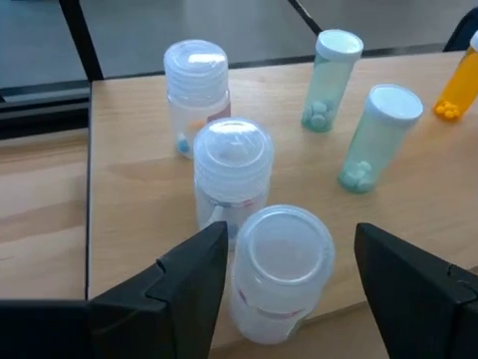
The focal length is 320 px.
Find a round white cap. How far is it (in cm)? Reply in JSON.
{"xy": [392, 104], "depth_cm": 15.5}
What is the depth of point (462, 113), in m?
0.248
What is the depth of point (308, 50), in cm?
204.7
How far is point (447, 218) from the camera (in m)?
0.185
